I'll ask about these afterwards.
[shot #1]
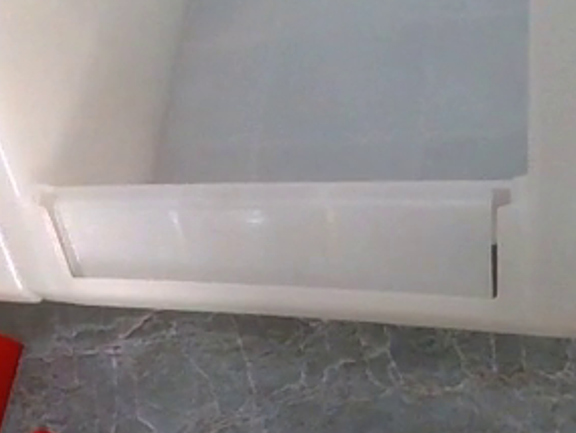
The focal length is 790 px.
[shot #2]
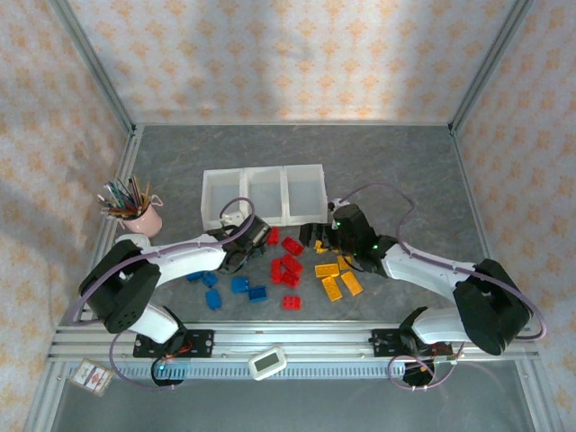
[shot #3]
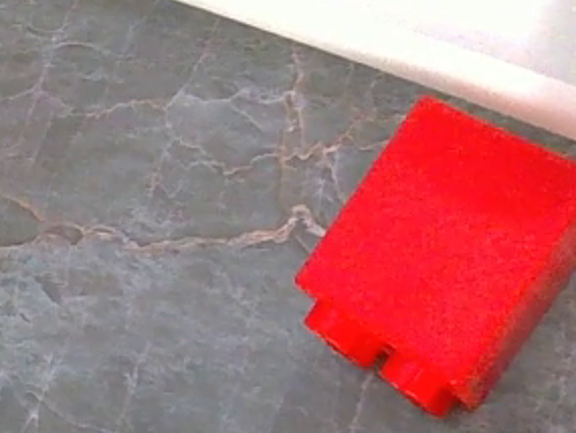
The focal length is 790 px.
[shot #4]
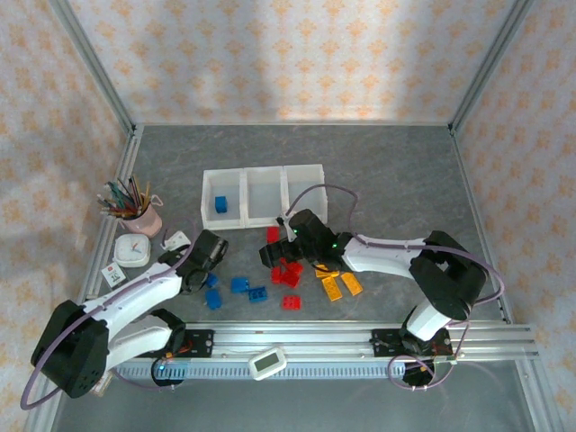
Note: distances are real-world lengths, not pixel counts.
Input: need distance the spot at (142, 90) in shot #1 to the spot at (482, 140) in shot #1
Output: Best guess: 8.6 centimeters.
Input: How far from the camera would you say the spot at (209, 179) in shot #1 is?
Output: The spot at (209, 179) in shot #1 sits about 20.9 centimeters away.
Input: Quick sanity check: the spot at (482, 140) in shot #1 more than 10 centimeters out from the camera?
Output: Yes.
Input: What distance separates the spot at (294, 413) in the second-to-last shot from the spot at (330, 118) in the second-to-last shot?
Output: ~6.5 centimeters
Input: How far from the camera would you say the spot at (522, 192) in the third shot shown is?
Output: Estimated at 12.7 centimeters.
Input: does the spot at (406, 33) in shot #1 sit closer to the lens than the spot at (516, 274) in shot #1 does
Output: No.
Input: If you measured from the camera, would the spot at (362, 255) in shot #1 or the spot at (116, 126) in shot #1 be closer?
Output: The spot at (362, 255) in shot #1 is closer.
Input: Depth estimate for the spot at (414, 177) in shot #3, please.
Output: Close to 13.4 centimeters.
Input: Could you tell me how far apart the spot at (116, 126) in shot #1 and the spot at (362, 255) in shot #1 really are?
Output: About 8.2 centimeters.
